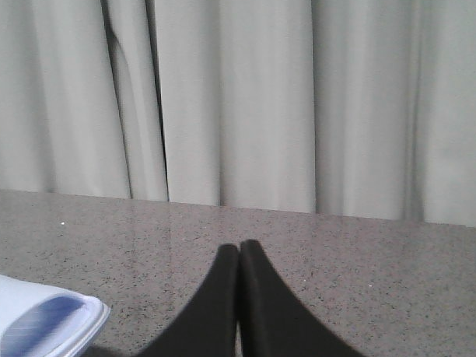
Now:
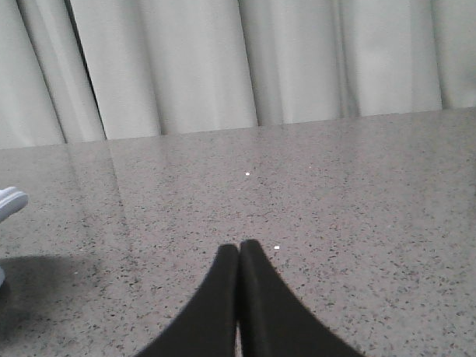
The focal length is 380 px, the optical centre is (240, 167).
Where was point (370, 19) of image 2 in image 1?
[446, 129]
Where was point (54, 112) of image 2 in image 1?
[126, 169]
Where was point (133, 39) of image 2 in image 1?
[209, 115]
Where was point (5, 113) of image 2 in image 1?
[82, 163]
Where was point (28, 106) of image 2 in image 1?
[104, 161]
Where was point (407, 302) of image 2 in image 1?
out of view
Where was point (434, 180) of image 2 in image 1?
out of view
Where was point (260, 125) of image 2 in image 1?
[318, 213]
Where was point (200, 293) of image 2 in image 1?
on the gripper
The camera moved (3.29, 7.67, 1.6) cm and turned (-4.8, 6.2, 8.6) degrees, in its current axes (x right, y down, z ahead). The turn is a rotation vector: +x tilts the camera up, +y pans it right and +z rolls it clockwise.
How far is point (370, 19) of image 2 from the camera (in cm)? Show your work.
In image 1: (446, 129)
Lens distortion: small
Corrected for the turn = (446, 129) rotated by (4.8, -6.2, -8.6) degrees = (388, 73)
Disparity in y = 73 - 19 = 54 px
Pixels from centre = 73 - 167 = -94 px
Depth = (focal length × move down - pixels from centre × move ahead) / disparity = (380 × 7.67 - (-94) × 1.6) / 54 = (2914.6 - (-150.4)) / 54 = 3065 / 54 = 56.8 cm
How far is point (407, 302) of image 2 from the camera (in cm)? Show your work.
In image 1: out of view, so can't triangulate
Depth ≈ 22.8 cm
